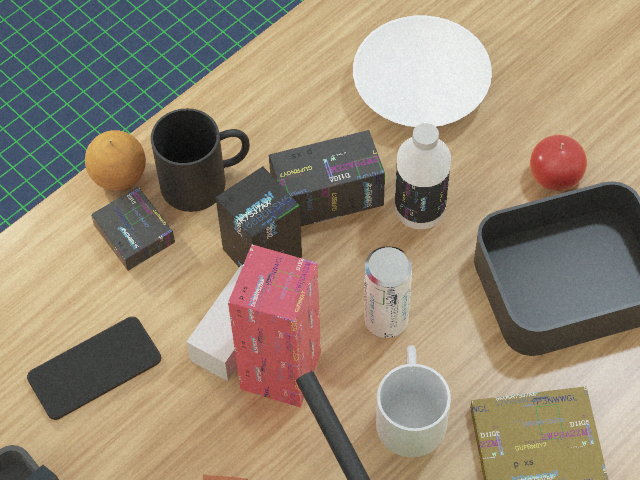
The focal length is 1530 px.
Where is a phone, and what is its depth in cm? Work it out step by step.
Pixel: (93, 367)
Endpoints: (38, 398), (149, 336)
Apparent span = sqrt((149 - 38)^2 + (398 - 336)^2) = 127 px
Real span: about 14.7 cm
Distance = focal length * real span / apparent span = 1530 * 14.7 / 127 = 177.1 cm
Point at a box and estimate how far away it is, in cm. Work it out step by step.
Pixel: (331, 176)
Endpoints: (286, 190), (382, 166)
Apparent span = sqrt((382 - 286)^2 + (190 - 166)^2) = 99 px
Real span: about 12.0 cm
Distance = focal length * real span / apparent span = 1530 * 12.0 / 99 = 185.5 cm
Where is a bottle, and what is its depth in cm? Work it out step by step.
Pixel: (422, 178)
Endpoints: (396, 174), (448, 177)
Apparent span = sqrt((448 - 396)^2 + (177 - 174)^2) = 52 px
Real span: about 6.3 cm
Distance = focal length * real span / apparent span = 1530 * 6.3 / 52 = 185.4 cm
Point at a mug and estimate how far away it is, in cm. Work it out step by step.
Pixel: (188, 145)
Endpoints: (151, 140), (224, 177)
Apparent span = sqrt((224 - 151)^2 + (177 - 140)^2) = 82 px
Real span: about 10.4 cm
Distance = focal length * real span / apparent span = 1530 * 10.4 / 82 = 194.0 cm
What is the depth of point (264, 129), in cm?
196.9
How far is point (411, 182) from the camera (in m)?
1.804
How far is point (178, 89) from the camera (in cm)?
301.7
